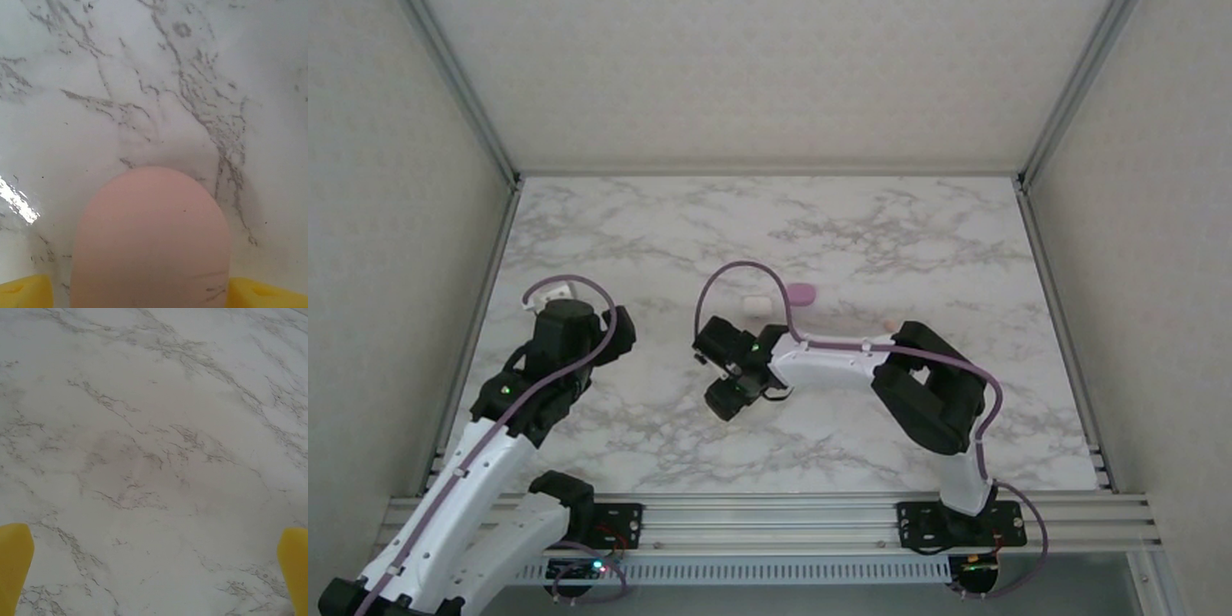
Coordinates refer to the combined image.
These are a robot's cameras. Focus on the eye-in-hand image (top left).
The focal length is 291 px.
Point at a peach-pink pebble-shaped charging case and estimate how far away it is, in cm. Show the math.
Position in the image: (151, 257)
Edges: (72, 258), (229, 263)
Span in the image = sqrt((229 - 72)^2 + (263 - 258)^2) = 157 px
Real span: about 4.2 cm
Distance = focal length * real span / span in the image = 291 * 4.2 / 157 = 7.8 cm
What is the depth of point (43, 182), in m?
0.096
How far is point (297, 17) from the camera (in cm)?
8.6
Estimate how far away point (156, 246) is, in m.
0.074
